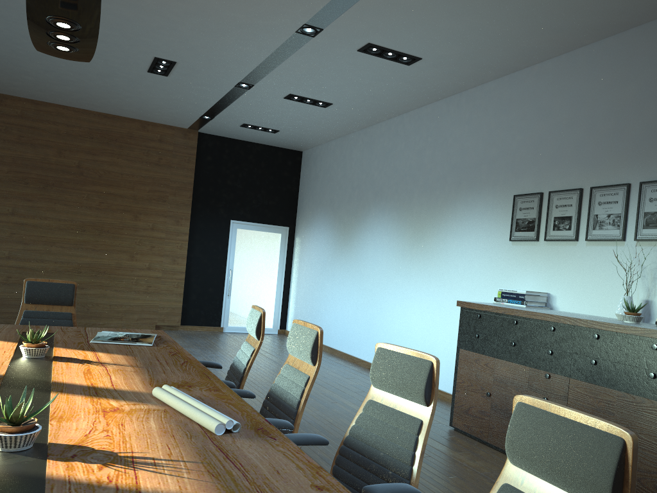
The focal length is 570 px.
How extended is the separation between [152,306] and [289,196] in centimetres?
340

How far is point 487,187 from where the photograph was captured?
6.36 m

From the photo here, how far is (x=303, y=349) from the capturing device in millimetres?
3029

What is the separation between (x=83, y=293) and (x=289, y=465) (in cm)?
896

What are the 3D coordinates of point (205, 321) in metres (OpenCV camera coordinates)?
(-2.33, 0.92, 10.80)

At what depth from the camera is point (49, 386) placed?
2.52 m

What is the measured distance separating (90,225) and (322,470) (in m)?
9.07

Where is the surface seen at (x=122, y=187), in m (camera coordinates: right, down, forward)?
(-3.60, -1.49, 9.96)

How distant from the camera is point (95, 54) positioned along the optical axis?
6813 millimetres

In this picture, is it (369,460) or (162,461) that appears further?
(369,460)

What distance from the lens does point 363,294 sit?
8727 millimetres

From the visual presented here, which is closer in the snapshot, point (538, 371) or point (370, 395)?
point (370, 395)

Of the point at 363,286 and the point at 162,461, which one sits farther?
the point at 363,286

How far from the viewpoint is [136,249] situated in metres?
10.1

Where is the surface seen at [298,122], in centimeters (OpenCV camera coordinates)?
(-48, -242, 915)

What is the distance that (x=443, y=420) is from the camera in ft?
18.8

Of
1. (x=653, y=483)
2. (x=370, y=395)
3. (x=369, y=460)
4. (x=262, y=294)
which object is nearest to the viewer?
(x=369, y=460)

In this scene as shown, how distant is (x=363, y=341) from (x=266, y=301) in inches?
129

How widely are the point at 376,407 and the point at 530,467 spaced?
991mm

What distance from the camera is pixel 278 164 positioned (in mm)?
11261

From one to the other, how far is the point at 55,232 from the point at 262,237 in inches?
145

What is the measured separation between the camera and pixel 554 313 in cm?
462

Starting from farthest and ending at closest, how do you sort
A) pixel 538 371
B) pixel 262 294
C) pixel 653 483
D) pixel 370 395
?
pixel 262 294
pixel 538 371
pixel 653 483
pixel 370 395
